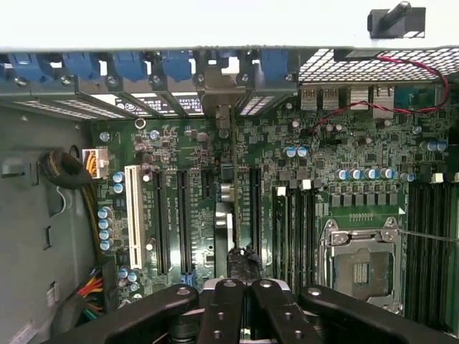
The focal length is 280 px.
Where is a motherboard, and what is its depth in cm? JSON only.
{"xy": [323, 202], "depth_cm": 24.8}
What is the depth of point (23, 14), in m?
0.085
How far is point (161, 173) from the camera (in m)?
0.235
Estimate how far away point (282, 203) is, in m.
0.244
